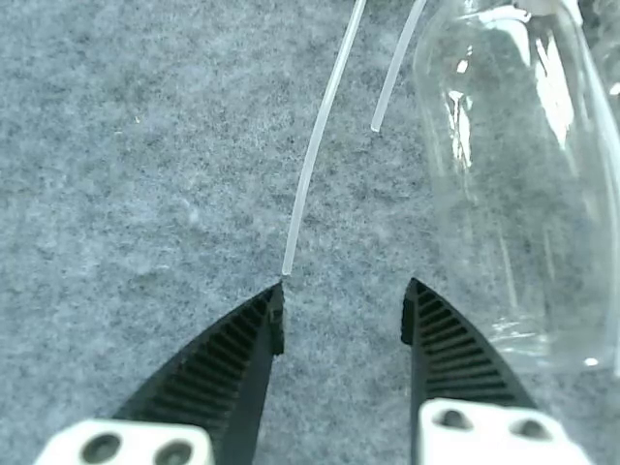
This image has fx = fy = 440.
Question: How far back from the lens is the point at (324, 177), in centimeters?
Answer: 13.8 centimetres

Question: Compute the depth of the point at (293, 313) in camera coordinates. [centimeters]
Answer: 13.6 centimetres

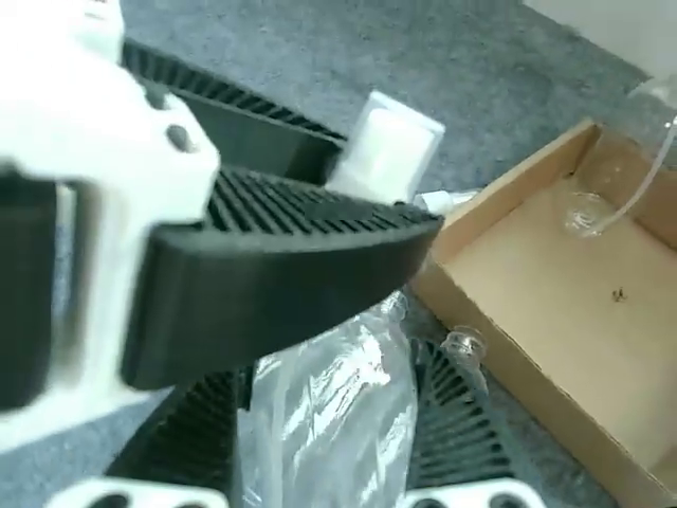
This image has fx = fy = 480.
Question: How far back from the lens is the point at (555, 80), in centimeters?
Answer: 37.4 centimetres

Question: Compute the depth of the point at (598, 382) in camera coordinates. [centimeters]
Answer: 24.0 centimetres

